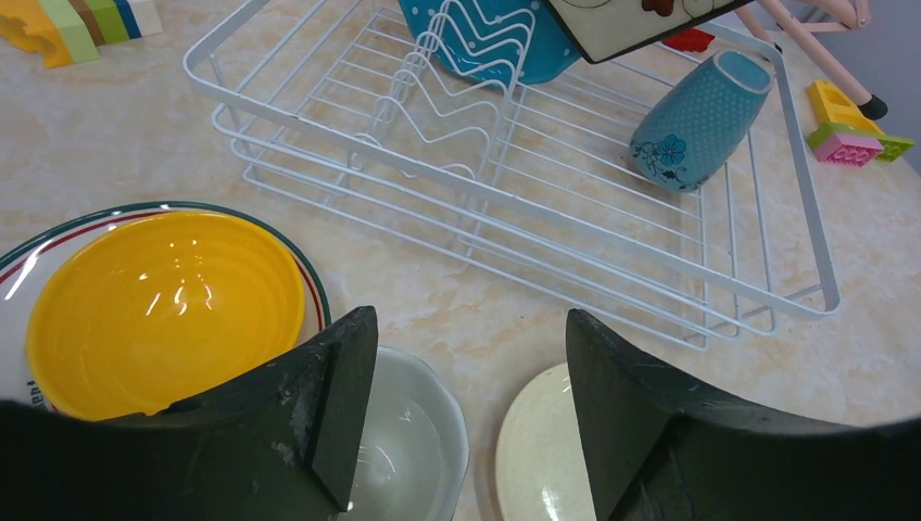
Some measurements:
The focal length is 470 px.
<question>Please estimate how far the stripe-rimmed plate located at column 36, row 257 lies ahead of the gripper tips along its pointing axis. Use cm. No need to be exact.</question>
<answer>9 centimetres along the approach axis.</answer>
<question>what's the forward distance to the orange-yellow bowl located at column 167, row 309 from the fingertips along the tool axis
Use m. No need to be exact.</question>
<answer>0.06 metres or so.</answer>
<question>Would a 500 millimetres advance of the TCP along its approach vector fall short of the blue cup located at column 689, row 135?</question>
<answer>no</answer>
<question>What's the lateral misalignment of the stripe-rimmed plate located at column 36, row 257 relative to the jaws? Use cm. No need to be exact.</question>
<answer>Just about 24 centimetres to the left.</answer>
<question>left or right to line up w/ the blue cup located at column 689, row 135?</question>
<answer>Right.</answer>
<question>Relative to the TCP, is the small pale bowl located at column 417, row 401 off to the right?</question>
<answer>no</answer>
